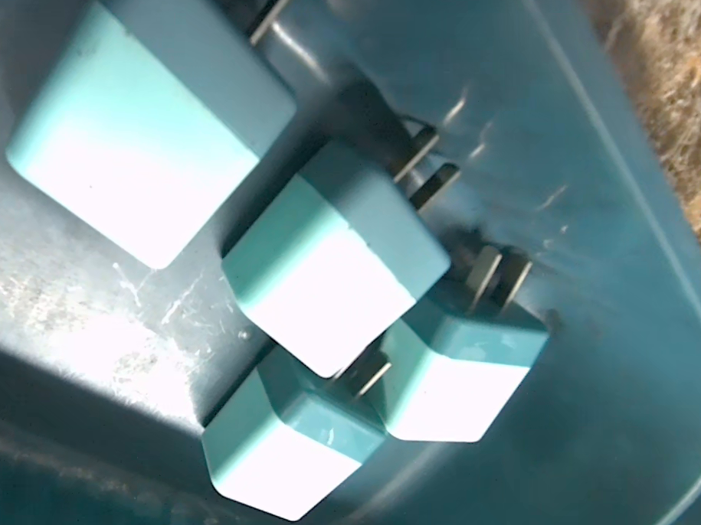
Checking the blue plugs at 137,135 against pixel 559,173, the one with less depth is the blue plugs at 137,135.
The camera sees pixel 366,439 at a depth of 6.3in.
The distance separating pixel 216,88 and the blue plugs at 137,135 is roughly 0.7in.
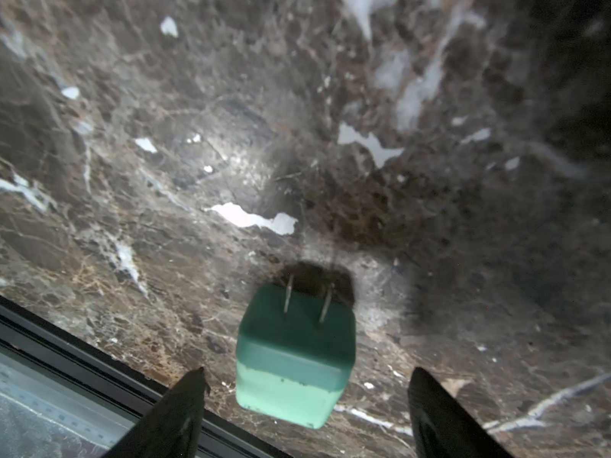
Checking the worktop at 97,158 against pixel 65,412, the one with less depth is the worktop at 97,158.
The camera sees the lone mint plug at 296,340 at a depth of 3.4in.
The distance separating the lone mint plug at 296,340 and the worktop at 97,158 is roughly 3.7in.
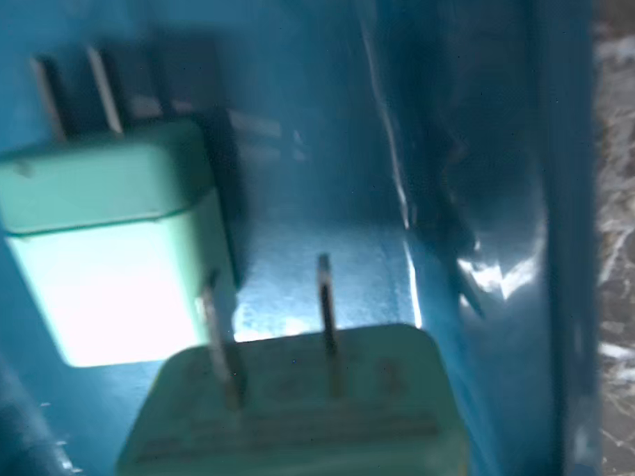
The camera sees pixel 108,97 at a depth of 4.5in.
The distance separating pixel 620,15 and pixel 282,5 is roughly 2.9in.
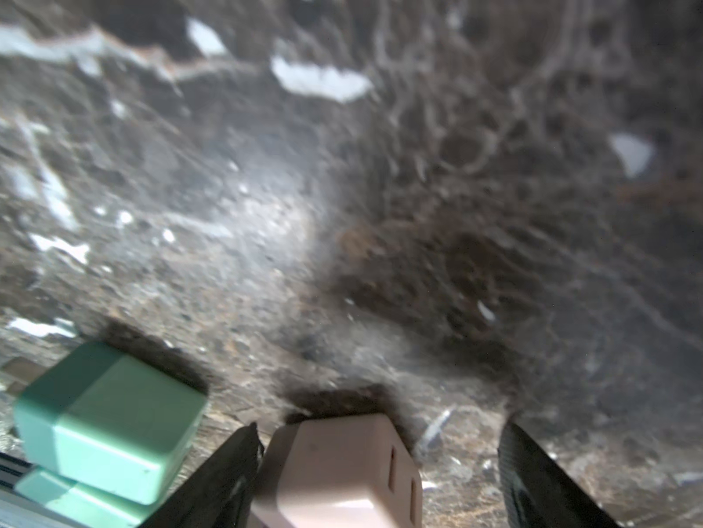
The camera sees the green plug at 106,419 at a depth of 3.7in.
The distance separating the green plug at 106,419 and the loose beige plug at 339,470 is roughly 2.8in.
